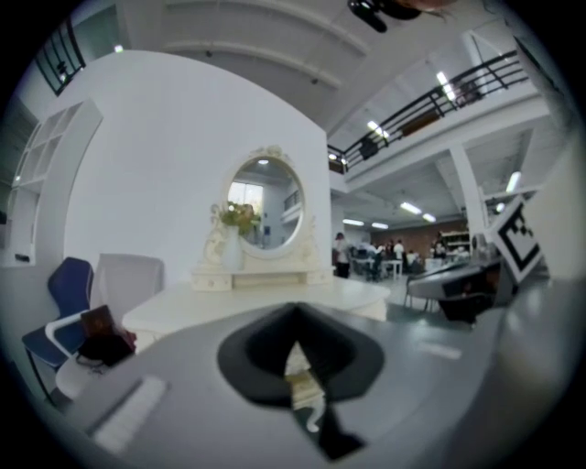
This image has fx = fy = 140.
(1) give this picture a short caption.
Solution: gripper view of a vanity in a busy open workspace
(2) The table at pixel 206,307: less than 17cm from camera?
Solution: no
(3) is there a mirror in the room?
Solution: yes, there's a round one in an ornate cream frame.
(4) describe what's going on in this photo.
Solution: a fisheye view shows a big open indoor space with white walls, a railed upper level and bright ceiling lights. a cream vanity with a vase of flowers stands by the wall, with chairs to the left and people gathered in the background on the right. a dark gripper pokes into the bottom of the view, near a grey surface.
